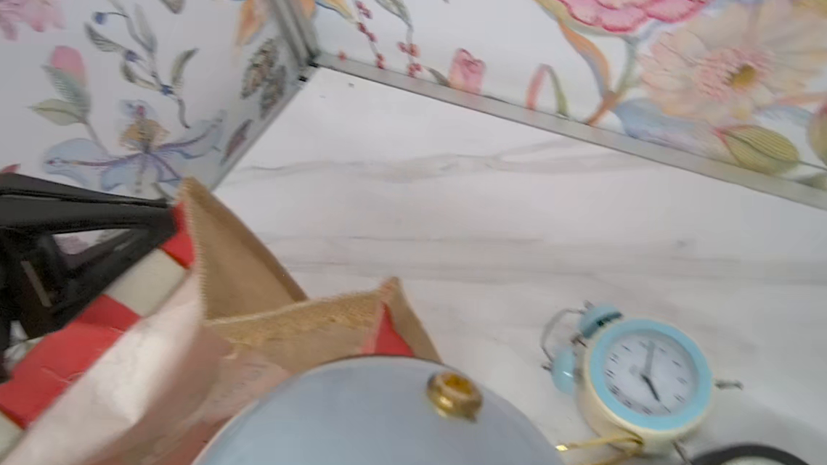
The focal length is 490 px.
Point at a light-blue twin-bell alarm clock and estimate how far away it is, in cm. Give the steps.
Location: (636, 371)
Edges: (594, 430), (670, 325)
Size in pixels = √((670 - 594)² + (430 - 325)²) = 130 px
Actual size ≈ 8.8 cm
Depth = focal length × actual size / size in pixels = 490 × 8.8 / 130 = 33.2 cm
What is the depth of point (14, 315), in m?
0.234
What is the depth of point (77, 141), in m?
0.563
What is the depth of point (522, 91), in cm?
55.5
